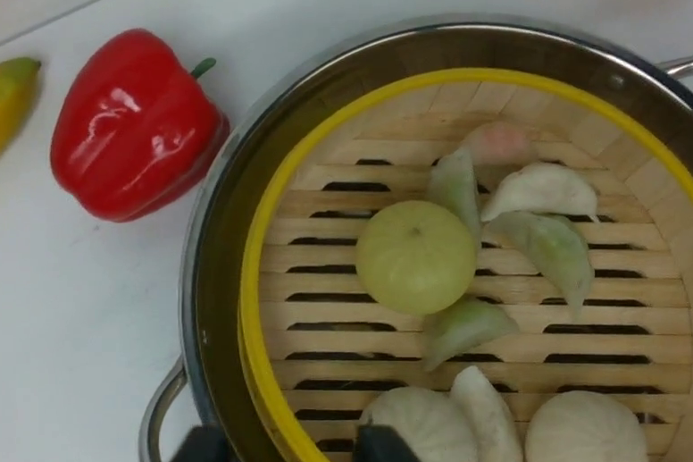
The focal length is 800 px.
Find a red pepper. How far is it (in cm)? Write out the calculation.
Pixel: (140, 127)
Endpoints: (96, 215), (176, 56)
Apparent size = sqrt((176 - 96)^2 + (215 - 56)^2) = 178 px
Real size ≈ 8.7 cm
Depth = focal length * real size / apparent size = 800 * 8.7 / 178 = 39.1 cm
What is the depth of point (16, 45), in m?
0.463
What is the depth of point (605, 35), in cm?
48.0
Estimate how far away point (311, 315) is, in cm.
38.5
